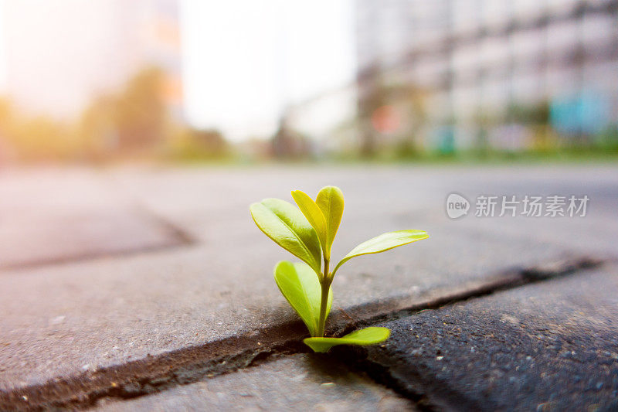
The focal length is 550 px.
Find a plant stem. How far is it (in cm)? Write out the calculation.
Location: (324, 298)
Edges: (320, 337), (327, 259)
Size in the image = sqrt((327 - 320)**2 + (337 - 259)**2) = 78 px
Actual size ~ 2.4 cm
Depth = focal length * actual size / size in the image = 550 * 2.4 / 78 = 16.9 cm
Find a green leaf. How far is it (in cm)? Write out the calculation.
Location: (383, 243)
Edges: (332, 272), (423, 230)
Size in the image = sqrt((423 - 332)**2 + (272 - 230)**2) = 100 px
Actual size ~ 2.9 cm
Depth = focal length * actual size / size in the image = 550 * 2.9 / 100 = 15.9 cm
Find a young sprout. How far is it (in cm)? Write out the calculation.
Location: (316, 259)
Edges: (293, 191), (350, 344)
Size in the image = sqrt((350 - 293)**2 + (344 - 191)**2) = 163 px
Actual size ~ 5.1 cm
Depth = focal length * actual size / size in the image = 550 * 5.1 / 163 = 17.2 cm
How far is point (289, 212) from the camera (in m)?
0.180
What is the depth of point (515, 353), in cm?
16.6
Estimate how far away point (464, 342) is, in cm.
17.3
